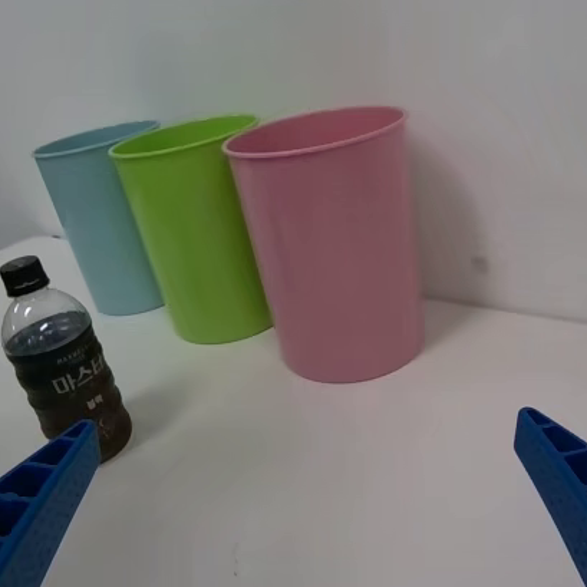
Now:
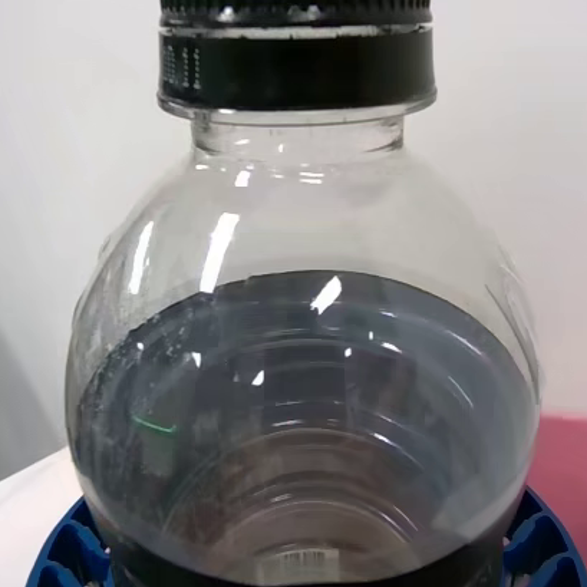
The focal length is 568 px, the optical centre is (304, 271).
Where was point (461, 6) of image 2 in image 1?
out of view
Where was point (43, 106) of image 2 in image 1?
out of view
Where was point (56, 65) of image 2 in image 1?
out of view
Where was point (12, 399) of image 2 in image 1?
out of view
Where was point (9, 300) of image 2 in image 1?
out of view
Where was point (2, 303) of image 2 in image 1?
out of view
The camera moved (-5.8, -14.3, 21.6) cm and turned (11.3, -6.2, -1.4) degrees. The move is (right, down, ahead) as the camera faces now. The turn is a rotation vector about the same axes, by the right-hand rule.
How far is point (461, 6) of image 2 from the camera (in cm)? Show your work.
Same point in image 1: out of view, so can't triangulate
Depth ≈ 35.9 cm
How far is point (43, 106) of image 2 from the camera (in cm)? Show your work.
Same point in image 1: out of view, so can't triangulate
Depth ≈ 75.2 cm
